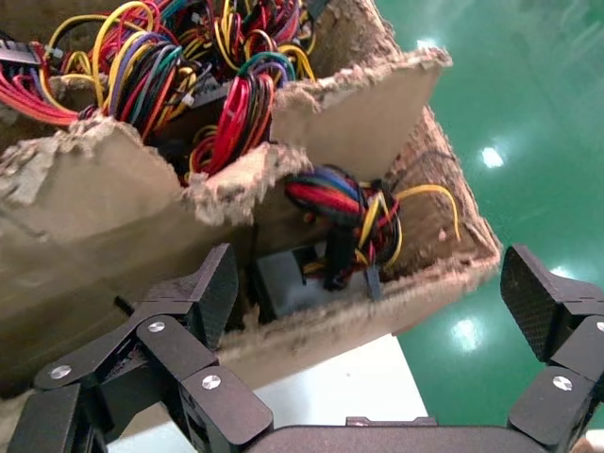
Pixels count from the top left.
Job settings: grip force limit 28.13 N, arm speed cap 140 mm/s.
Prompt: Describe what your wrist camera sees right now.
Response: A worn, torn-edged cardboard box with dividers holds bundles of colourful wires and dark grey hardware, with black gripper fingers in the foreground and a shiny green floor beyond.

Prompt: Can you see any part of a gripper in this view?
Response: Yes, black gripper fingers are visible at the lower left and right.

Prompt: I want to know how far the power supply at (286, 283) is from the camera. (in cm) Reply in plain English.
Response: The distance between the lens and the power supply at (286, 283) is 30.4 cm.

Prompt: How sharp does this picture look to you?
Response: Slightly soft and grainy

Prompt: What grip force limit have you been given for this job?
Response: The grip force limit is 28.13 N.

